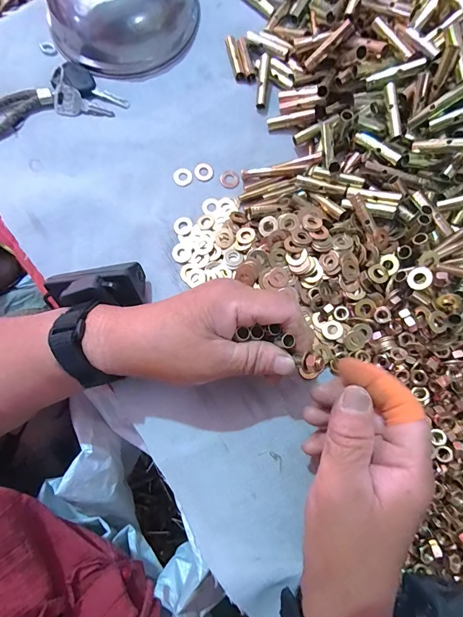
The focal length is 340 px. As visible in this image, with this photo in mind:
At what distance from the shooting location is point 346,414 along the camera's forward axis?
17.8 cm

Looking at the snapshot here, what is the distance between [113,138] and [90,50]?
9.3 centimetres

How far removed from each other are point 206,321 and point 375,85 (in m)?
0.251

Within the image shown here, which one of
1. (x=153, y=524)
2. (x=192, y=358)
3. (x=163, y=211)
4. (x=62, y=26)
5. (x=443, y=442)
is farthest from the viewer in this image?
(x=153, y=524)

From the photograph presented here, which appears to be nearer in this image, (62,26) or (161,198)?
(161,198)

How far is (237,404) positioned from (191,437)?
0.146ft

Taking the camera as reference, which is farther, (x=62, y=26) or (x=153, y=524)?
(x=153, y=524)

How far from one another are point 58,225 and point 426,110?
31.0cm

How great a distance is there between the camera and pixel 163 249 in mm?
304

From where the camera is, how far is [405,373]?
251mm

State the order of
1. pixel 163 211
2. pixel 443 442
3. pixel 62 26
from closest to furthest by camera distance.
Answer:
pixel 443 442 → pixel 163 211 → pixel 62 26

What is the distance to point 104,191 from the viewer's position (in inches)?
12.30

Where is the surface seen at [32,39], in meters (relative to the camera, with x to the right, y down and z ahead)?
(-0.185, -0.247, 0.349)

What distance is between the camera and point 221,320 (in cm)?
20.7

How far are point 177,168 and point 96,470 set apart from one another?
0.289 m

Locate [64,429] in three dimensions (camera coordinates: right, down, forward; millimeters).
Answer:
(-166, 122, 333)

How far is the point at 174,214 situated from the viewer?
1.030 feet

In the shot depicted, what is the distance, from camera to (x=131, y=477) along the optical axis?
0.565 m

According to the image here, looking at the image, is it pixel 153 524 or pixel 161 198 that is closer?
pixel 161 198

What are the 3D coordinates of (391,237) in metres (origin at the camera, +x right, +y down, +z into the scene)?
(0.132, -0.056, 0.285)

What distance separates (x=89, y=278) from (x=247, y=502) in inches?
8.06

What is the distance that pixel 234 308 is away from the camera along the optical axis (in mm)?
207

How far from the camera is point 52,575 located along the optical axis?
0.766 ft
